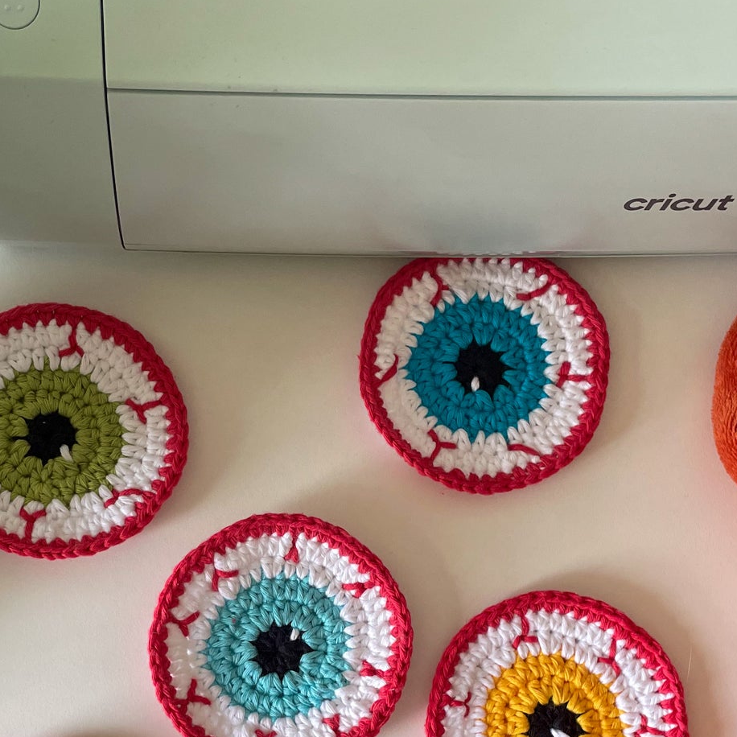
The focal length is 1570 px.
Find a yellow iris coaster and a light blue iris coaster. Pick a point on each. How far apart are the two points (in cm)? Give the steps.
Yellow iris coaster: at (557, 726), depth ≈ 59.4 cm
Light blue iris coaster: at (278, 645), depth ≈ 59.2 cm
Difference in the image plane ≈ 10.9 cm
Depth difference = 59.4 - 59.2 = 0.2 cm
Distance = √(difference in the image plane² + depth difference²) = √(10.9² + 0.2²) = 10.9 cm
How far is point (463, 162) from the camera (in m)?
0.532
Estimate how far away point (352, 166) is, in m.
0.532
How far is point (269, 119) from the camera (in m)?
0.514
